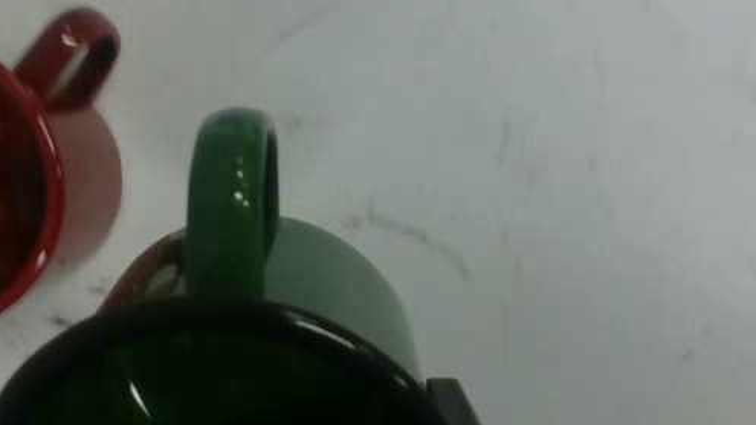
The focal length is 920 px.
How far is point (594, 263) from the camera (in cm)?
35.6
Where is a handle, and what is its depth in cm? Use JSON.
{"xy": [64, 66], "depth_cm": 30.7}
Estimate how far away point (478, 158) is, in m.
0.356
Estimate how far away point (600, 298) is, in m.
0.357
